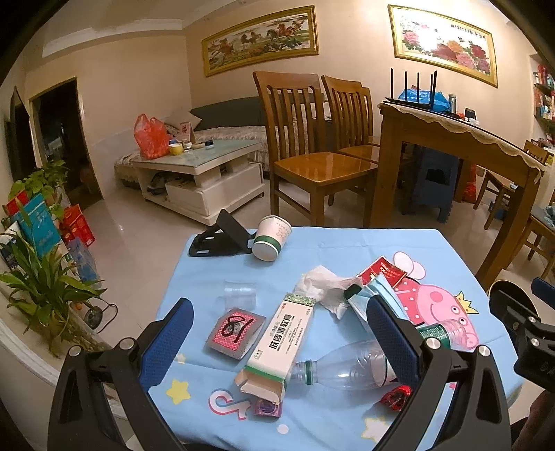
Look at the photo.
Along the optical axis, what's the offset from the spot at [436, 261] to the spot at [385, 232]?
[1] 0.3 feet [2] 0.5 feet
=> [1]
Along the optical axis, what's the offset from the spot at [353, 143] to the spot at [342, 72]?
[1] 2.6 feet [2] 1.2 feet
=> [2]
Along the optical axis, what's the offset from the spot at [129, 170] to the spot at [127, 183]?
[1] 1.1 feet [2] 2.4 feet [3] 0.5 feet
=> [1]
Between the spot at [192, 96] and the spot at [436, 261], what's the distance?
[1] 8.1 feet [2] 13.5 feet
=> [2]
